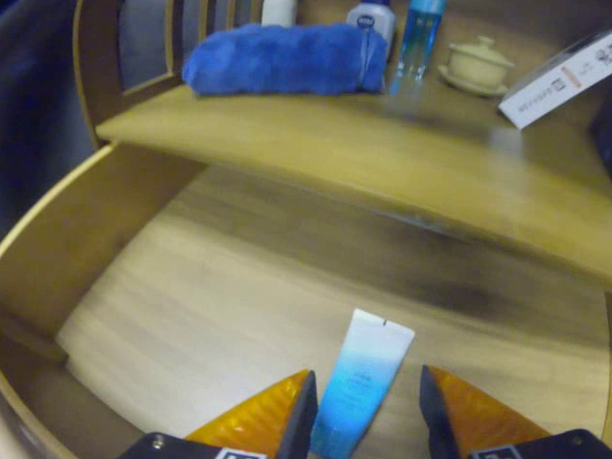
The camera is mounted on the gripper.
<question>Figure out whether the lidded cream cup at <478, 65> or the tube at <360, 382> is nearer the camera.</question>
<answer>the tube</answer>
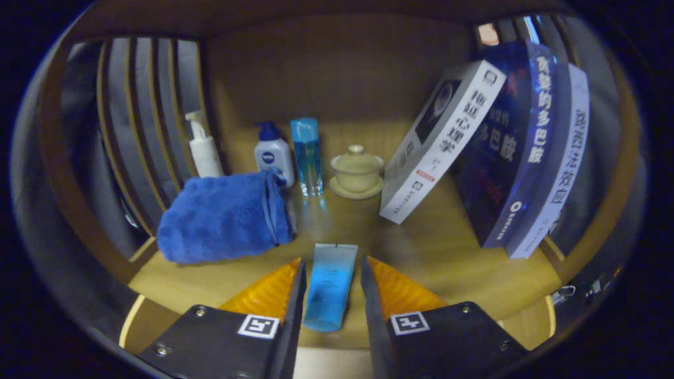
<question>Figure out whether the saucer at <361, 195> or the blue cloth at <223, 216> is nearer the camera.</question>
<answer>the blue cloth</answer>
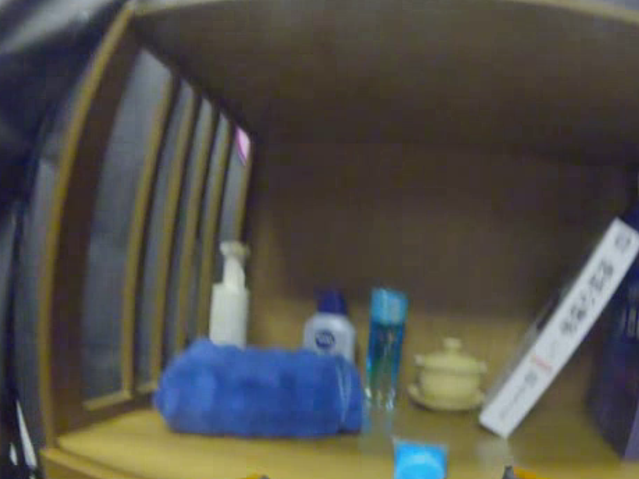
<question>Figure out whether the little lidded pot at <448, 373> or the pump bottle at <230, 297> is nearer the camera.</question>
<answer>the little lidded pot</answer>
